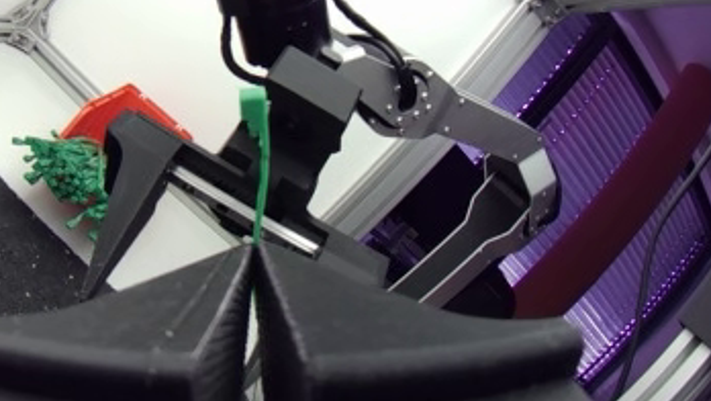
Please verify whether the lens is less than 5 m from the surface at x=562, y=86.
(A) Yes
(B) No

A

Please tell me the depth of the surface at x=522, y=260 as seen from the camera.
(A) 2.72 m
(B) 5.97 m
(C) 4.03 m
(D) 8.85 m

A

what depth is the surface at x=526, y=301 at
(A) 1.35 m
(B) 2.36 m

B

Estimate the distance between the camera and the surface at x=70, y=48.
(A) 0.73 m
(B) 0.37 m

A

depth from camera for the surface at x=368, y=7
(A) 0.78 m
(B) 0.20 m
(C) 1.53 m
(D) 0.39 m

A

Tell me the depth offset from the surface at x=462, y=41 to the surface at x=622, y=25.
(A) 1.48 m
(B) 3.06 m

A

